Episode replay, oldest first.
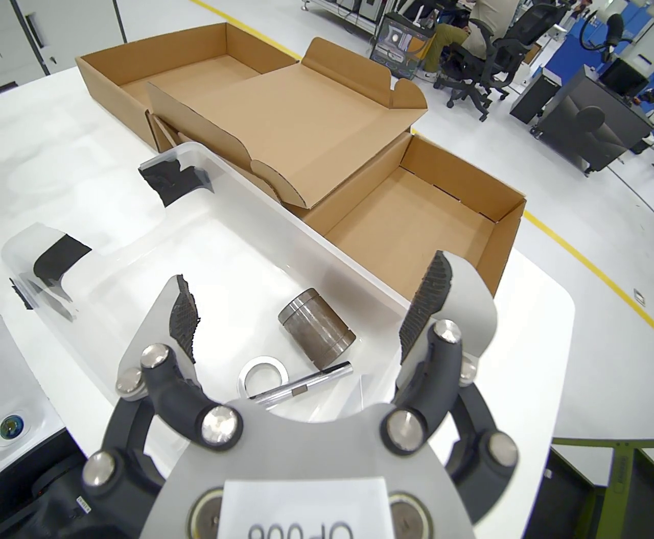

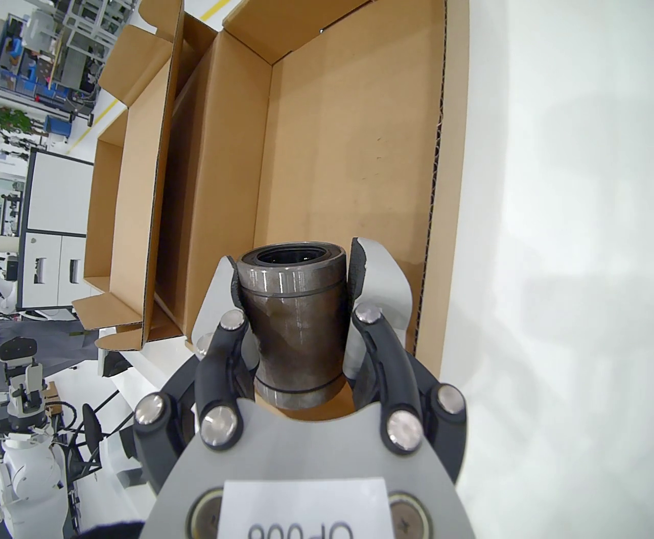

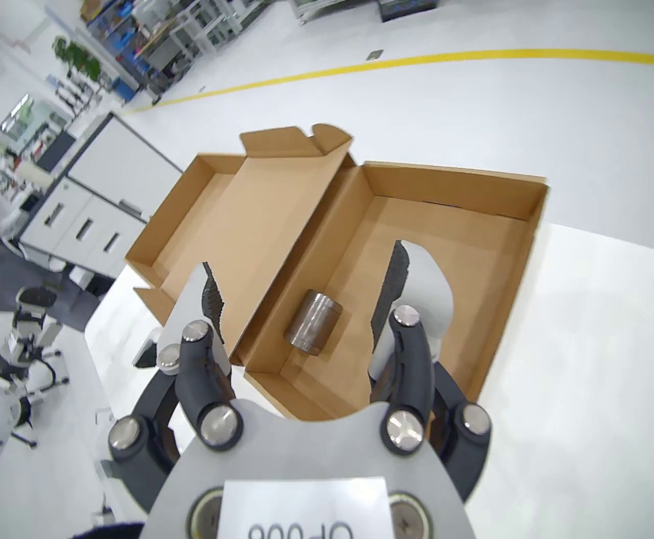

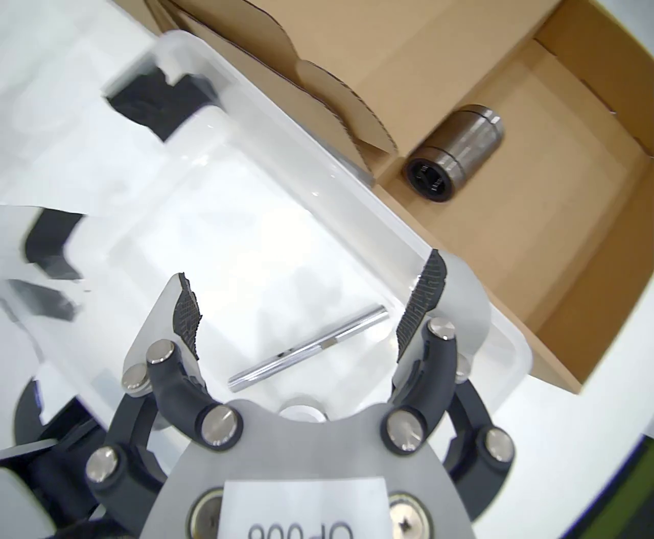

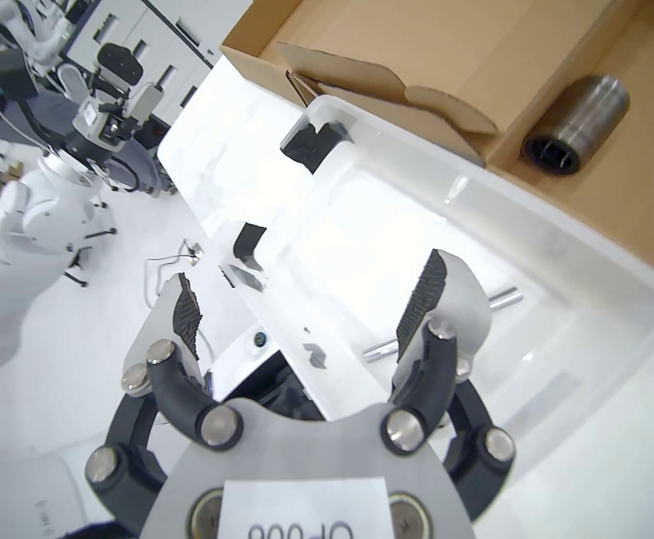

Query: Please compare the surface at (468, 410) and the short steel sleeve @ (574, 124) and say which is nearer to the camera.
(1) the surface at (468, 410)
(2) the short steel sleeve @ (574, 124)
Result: (1)
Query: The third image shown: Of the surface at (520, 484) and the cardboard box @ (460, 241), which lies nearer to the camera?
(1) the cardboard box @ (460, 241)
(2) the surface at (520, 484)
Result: (2)
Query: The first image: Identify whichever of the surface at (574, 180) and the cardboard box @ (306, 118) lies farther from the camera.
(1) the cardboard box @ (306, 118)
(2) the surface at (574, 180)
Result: (2)
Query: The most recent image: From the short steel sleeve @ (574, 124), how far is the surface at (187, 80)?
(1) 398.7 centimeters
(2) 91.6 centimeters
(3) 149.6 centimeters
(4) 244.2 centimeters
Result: (3)
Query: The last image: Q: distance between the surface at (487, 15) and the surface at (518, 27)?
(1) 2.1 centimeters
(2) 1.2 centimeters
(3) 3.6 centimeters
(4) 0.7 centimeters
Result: (3)
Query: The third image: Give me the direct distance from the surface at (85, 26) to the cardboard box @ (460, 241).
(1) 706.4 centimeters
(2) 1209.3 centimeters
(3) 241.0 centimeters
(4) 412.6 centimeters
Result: (1)
